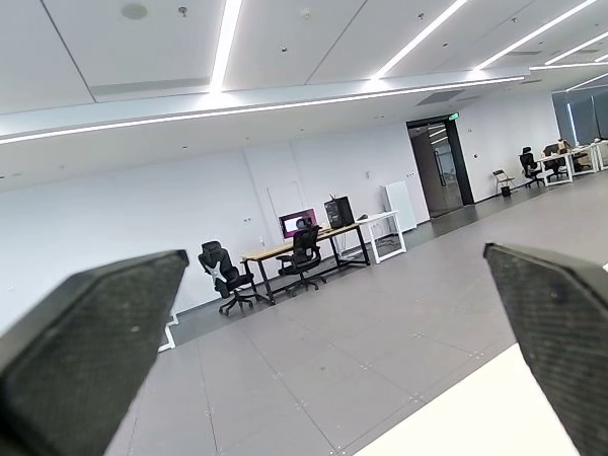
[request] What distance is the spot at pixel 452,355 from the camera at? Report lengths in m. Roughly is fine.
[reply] 1.6 m
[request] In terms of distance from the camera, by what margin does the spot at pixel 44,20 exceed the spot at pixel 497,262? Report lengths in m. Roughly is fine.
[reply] 2.0 m
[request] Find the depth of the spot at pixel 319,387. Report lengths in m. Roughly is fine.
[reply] 1.7 m
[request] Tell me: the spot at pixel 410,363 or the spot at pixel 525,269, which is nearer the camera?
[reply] The spot at pixel 525,269
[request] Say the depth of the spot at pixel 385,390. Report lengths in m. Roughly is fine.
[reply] 1.5 m
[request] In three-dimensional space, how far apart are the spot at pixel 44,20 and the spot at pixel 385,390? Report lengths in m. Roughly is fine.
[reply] 3.0 m
